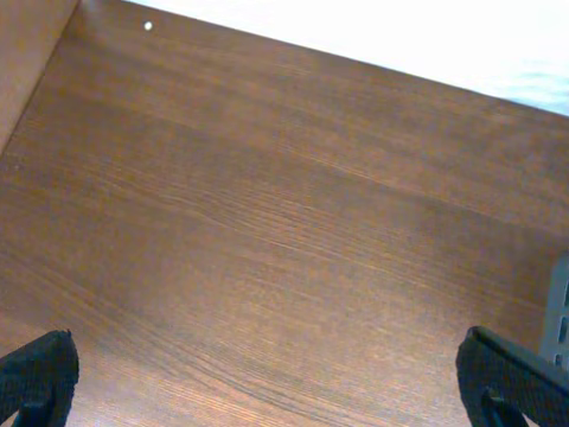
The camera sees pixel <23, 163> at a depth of 46.2 cm.
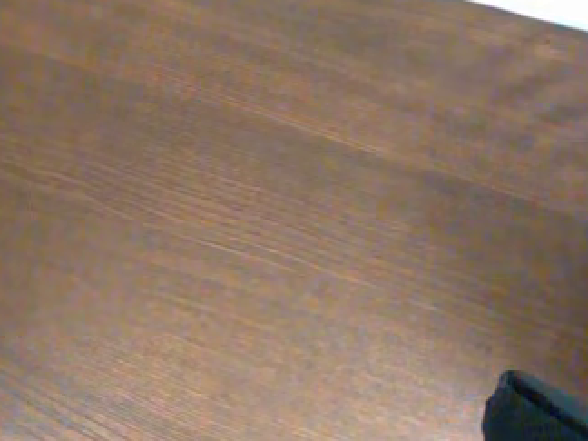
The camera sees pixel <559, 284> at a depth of 45.7 cm.
